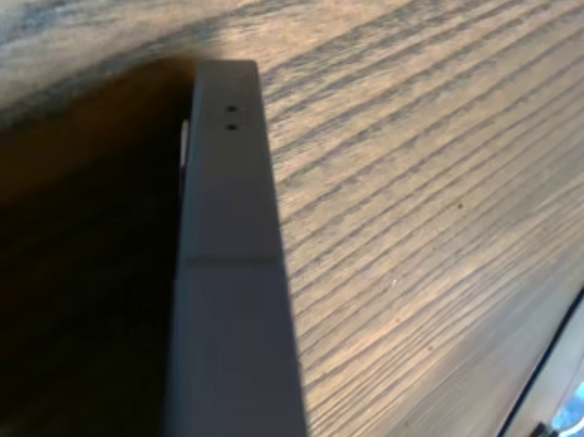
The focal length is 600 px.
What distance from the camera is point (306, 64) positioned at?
0.10 m

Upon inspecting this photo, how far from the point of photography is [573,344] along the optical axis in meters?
0.49

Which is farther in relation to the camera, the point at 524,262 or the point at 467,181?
the point at 524,262

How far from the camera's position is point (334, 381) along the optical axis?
0.527ft

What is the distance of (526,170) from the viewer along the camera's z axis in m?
0.20

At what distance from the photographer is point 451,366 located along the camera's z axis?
0.25 meters

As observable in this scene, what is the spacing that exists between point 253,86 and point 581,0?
0.437 ft

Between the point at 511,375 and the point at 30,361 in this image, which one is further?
the point at 511,375

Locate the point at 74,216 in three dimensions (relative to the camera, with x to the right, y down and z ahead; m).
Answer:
(-0.028, 0.000, 0.074)

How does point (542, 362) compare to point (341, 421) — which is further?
point (542, 362)

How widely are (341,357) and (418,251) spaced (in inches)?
1.40

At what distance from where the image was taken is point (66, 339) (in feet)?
0.27

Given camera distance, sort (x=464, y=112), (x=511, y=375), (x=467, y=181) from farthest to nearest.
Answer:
(x=511, y=375), (x=467, y=181), (x=464, y=112)

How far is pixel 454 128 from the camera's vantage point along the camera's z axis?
148mm

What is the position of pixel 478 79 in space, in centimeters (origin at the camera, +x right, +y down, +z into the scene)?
(4.3, -3.2, 14.6)

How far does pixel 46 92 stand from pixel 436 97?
0.300ft

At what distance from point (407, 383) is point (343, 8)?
0.15 meters

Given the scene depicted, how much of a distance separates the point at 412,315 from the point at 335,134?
92 millimetres

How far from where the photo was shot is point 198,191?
6.1 cm

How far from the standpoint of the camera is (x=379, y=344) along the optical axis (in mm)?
175

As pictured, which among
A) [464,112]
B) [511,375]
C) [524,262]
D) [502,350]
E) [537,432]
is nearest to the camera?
[464,112]

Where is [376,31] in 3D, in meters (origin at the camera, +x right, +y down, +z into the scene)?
(0.014, -0.032, 0.107)

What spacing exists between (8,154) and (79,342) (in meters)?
0.03
